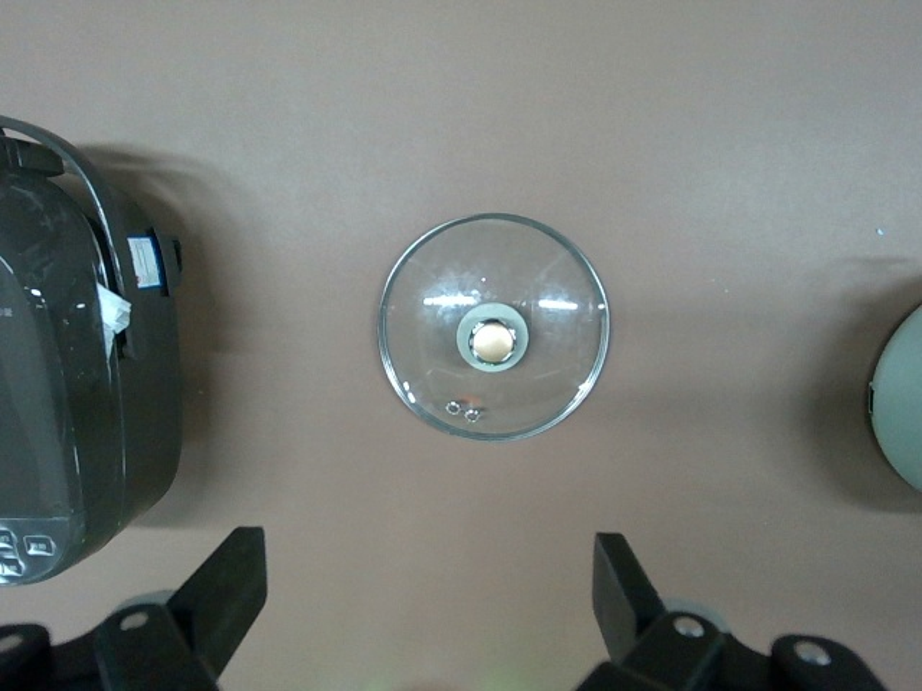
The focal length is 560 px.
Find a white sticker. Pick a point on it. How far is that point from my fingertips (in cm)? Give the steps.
Where the fingertips would meet: at (430, 562), depth ≈ 16.4 cm
White sticker: at (146, 262), depth ≈ 49.5 cm
Ahead = object depth - fingertip depth = 49.5 - 16.4 = 33.1 cm
Right of the fingertips ≈ -27.5 cm
Down from the fingertips ≈ -14.2 cm
Straight-line distance = √(ahead² + right² + down²) = √(33.1² + (-27.5)² + (-14.2)²) = 45.3 cm
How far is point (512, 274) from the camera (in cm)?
57.3
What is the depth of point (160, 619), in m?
0.10
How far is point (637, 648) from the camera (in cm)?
10.2
